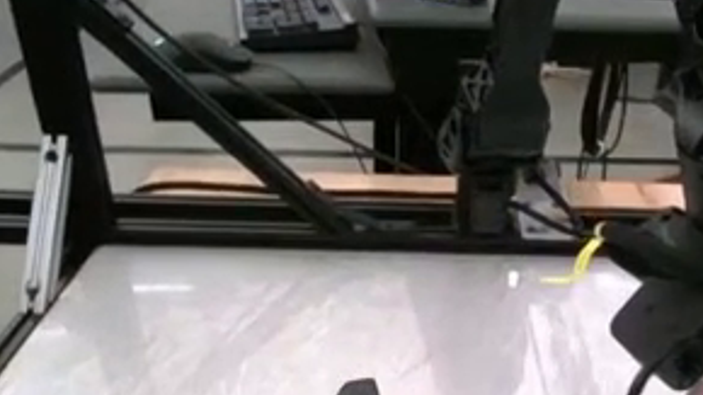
**Say the depth of the surface at 226,250. In millimetres, please. Leave out the unit.**
759

**What's the depth to the surface at 146,231? In millimetres, please. Leave out the unit.**
773

**Range to the surface at 398,66? In millimetres, please. Leave out the unit.**
1022

**Which is nearer to us in this shot, the surface at 401,3 or the surface at 144,306?**
surface at 144,306

**Which sits further from the lens, the surface at 229,250 or the surface at 214,90?**
surface at 214,90

